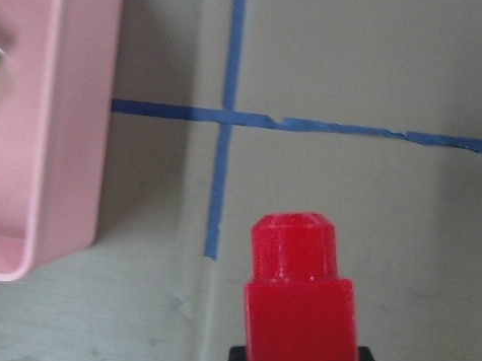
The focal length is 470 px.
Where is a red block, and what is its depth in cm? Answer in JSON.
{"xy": [299, 338], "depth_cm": 13.9}
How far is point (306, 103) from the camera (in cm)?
34.0
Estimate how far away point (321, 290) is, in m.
0.14
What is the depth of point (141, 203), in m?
0.35
